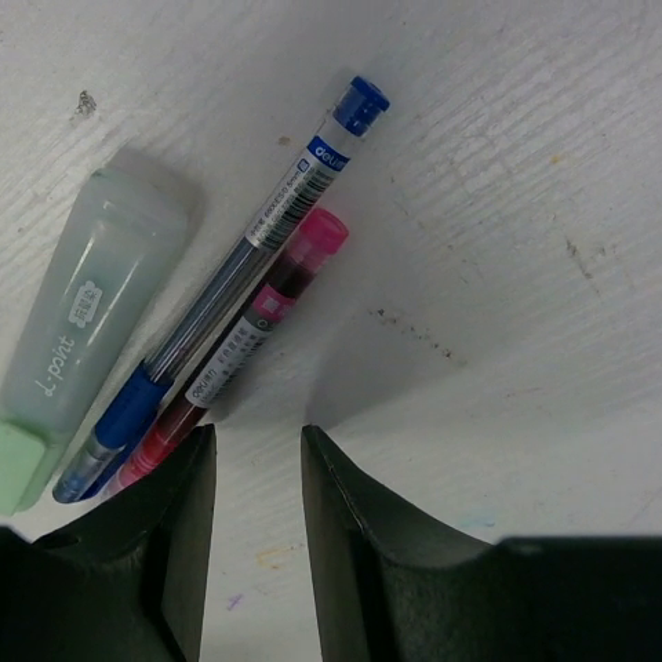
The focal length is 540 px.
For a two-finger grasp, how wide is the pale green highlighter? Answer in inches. 0.9 inches
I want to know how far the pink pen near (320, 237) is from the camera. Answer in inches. 4.6 inches
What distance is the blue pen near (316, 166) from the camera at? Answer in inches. 4.1 inches
